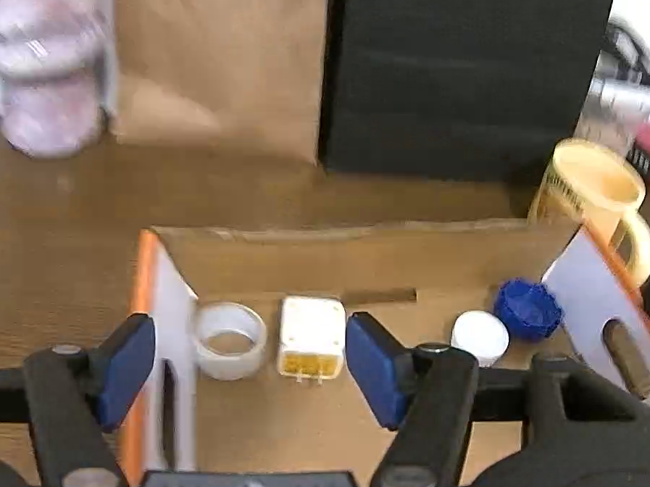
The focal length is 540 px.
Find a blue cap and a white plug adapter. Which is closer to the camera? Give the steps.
Blue cap: pixel (528, 308), depth: about 36.2 cm
White plug adapter: pixel (311, 335), depth: about 32.6 cm
Compare the depths: 32.6 < 36.2
Answer: white plug adapter
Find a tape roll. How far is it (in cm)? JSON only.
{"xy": [230, 340], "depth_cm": 33.8}
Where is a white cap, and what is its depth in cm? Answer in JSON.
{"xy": [480, 335], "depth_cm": 34.5}
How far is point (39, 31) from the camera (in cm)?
43.5
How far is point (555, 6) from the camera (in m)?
0.408
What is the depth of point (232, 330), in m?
0.339
